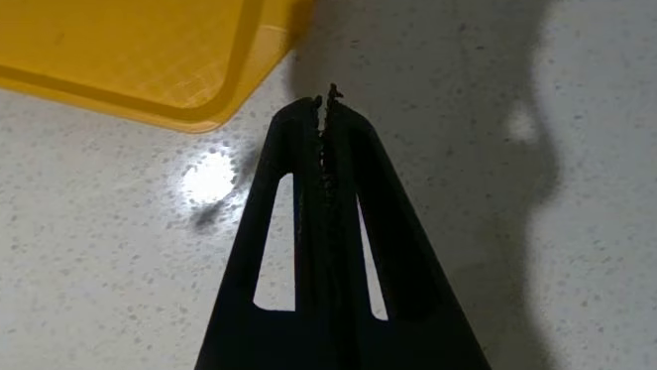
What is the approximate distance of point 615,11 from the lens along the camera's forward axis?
352 millimetres

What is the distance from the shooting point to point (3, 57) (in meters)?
0.340

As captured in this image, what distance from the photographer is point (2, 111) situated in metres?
0.348

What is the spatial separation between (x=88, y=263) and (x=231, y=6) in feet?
0.560

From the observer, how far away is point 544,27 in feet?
1.159

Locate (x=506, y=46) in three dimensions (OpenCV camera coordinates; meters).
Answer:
(0.095, -0.076, 0.354)

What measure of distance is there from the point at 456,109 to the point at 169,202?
169mm

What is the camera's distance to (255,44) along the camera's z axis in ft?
1.109

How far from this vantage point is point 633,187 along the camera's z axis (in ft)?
1.203

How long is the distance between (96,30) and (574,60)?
0.262m

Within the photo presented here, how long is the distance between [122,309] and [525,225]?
0.237 meters

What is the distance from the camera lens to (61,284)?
36.7 centimetres

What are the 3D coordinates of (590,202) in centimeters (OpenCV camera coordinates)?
(14.2, 0.9, 36.9)

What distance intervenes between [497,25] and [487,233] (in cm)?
11.5

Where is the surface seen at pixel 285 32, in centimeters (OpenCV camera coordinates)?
(-2.3, -8.2, 33.7)

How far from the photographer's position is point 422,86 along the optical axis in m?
0.355

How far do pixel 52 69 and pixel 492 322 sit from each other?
0.289 m

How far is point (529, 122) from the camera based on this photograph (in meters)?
0.361
